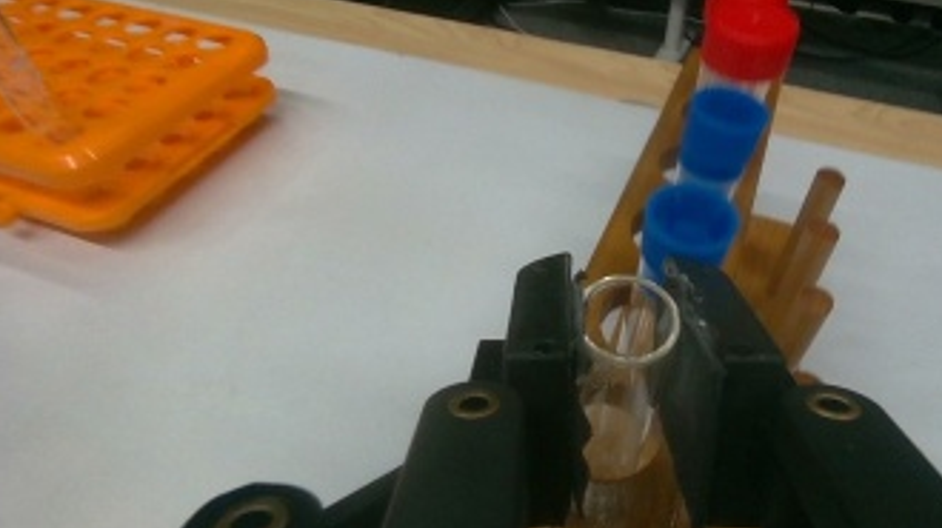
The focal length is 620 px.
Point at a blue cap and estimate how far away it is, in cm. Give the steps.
Location: (726, 112)
Endpoints: (686, 124), (754, 146)
Size in pixels = sqrt((754 - 686)^2 + (146 - 124)^2) = 71 px
Physical size ≈ 1.4 cm
Distance = focal length * physical size / size in pixels = 620 * 1.4 / 71 = 12.2 cm
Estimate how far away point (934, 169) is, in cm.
32.6
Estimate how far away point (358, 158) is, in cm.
32.1
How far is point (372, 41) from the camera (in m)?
0.45
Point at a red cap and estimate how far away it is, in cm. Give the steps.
Location: (752, 35)
Endpoints: (703, 44), (794, 44)
Size in pixels = 794 - 703 = 91 px
Physical size ≈ 2.0 cm
Distance = focal length * physical size / size in pixels = 620 * 2.0 / 91 = 13.6 cm
